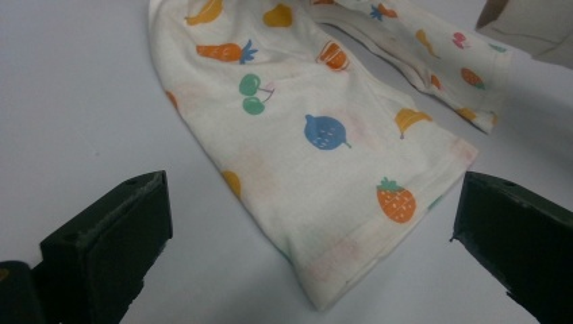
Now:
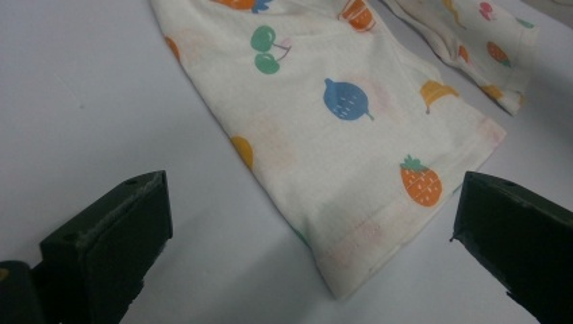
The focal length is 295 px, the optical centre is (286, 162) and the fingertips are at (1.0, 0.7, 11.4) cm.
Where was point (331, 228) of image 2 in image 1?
[311, 246]
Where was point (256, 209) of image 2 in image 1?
[244, 233]
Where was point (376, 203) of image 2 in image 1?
[353, 222]
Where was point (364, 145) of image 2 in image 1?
[342, 171]
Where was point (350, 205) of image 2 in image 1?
[329, 225]
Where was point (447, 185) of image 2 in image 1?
[422, 202]
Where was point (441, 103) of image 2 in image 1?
[415, 128]
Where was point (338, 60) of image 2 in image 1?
[317, 97]
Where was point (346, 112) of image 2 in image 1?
[325, 143]
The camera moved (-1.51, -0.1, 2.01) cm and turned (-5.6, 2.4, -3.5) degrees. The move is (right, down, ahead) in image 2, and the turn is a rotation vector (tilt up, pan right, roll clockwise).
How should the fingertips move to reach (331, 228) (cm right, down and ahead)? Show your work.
Same point in image 1: (311, 246)
Lens distortion: small
Corrected for the turn = (311, 246) rotated by (5.6, -2.4, 3.5) degrees = (294, 216)
Shift in x = 294 − 331 = -37 px
Pixels from centre = 294 − 286 = 8 px
Depth = (focal length × move right − pixels from centre × move ahead) ÷ shift = (295 × (-1.51) − 8 × 2.01) ÷ (-37) = (-445.45 − 16.08) ÷ (-37) = -461.53 ÷ (-37) = 12.5 cm
Right of the camera = (x − centre x) × depth ÷ focal length = (331 − 286) × 12.5 ÷ 295 = 1.9 cm
Down from the camera = (y − centre y) × depth ÷ focal length = (228 − 162) × 12.5 ÷ 295 = 2.8 cm
Offset = (right, down, depth) − fingertips = (1.9, 2.8, 12.5) − (1.0, 0.7, 11.4) = (0.9, 2.1, 1.1) cm
Is that point where the fingertips would close? no
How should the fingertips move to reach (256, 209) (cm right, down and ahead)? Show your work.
Same point in image 1: (244, 233)
Lens distortion: small
Corrected for the turn = (244, 233) rotated by (5.6, -2.4, 3.5) degrees = (229, 200)
Shift in x = 229 − 256 = -27 px
Pixels from centre = 229 − 286 = -57 px
Depth = (focal length × move right − pixels from centre × move ahead) ÷ shift = (295 × (-1.51) − (-57) × 2.01) ÷ (-27) = (-445.45 − (-114.57)) ÷ (-27) = -330.88 ÷ (-27) = 12.3 cm
Right of the camera = (x − centre x) × depth ÷ focal length = (256 − 286) × 12.3 ÷ 295 = -1.3 cm
Down from the camera = (y − centre y) × depth ÷ focal length = (209 − 162) × 12.3 ÷ 295 = 2.0 cm
Offset = (right, down, depth) − fingertips = (-1.3, 2.0, 12.3) − (1.0, 0.7, 11.4) = (-2.3, 1.3, 0.9) cm
Is that point where the fingertips would close? maybe
